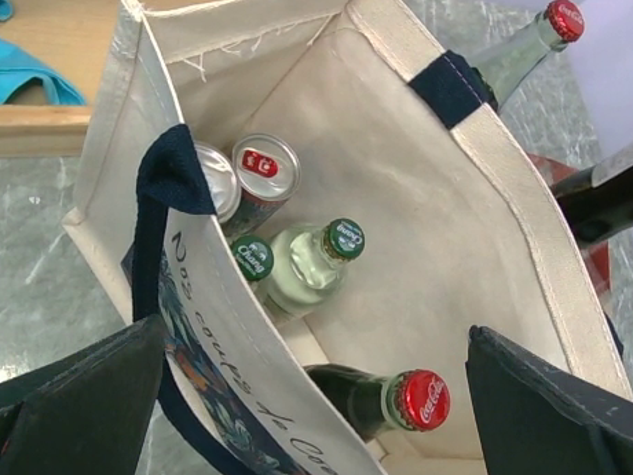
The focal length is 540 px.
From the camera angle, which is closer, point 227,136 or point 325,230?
point 325,230

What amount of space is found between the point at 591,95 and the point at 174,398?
2.746 feet

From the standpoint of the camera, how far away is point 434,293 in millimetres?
386

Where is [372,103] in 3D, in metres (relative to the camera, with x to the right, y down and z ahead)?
(0.035, -0.083, 0.339)

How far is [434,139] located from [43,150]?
0.997 feet

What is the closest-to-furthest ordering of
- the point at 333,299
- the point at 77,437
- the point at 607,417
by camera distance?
the point at 607,417 → the point at 77,437 → the point at 333,299

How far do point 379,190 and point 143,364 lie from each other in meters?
0.273

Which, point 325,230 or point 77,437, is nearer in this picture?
point 77,437

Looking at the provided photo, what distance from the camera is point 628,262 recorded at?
772 mm

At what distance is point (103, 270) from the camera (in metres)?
0.426

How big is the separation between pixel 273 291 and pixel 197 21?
0.627 feet

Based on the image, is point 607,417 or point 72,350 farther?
point 72,350

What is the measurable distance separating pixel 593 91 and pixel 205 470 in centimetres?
81.3

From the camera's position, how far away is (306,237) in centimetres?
36.4

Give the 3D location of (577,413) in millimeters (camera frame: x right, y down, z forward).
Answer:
(41, 28, 81)

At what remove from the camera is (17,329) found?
0.392m

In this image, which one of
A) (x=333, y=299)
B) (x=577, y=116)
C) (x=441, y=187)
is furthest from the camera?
(x=577, y=116)

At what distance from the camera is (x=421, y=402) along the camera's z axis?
0.778 feet

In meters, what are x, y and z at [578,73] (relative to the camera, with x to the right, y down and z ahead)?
(0.432, -0.269, 0.884)

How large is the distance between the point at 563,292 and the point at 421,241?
4.13 inches

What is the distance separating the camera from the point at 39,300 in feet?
1.329

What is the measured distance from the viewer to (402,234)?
39.3cm

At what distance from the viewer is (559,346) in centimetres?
31.7
